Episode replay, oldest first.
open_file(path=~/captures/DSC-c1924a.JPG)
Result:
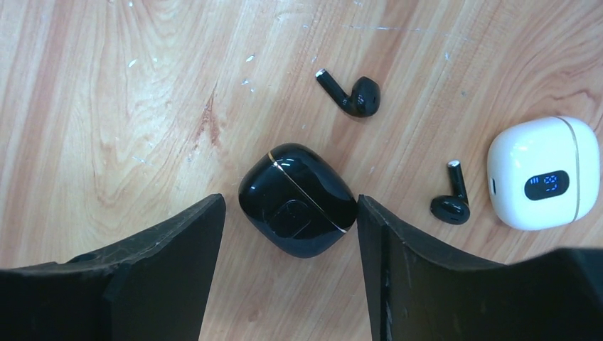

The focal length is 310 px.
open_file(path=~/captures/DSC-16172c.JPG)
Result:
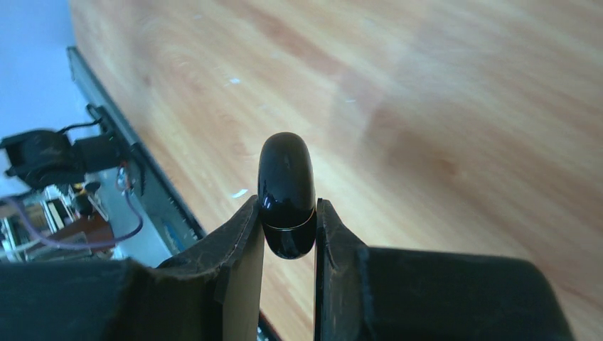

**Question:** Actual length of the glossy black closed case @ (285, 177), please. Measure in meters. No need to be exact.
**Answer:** approx. 0.05m

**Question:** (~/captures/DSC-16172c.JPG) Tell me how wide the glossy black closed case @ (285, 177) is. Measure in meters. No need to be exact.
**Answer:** approx. 0.02m

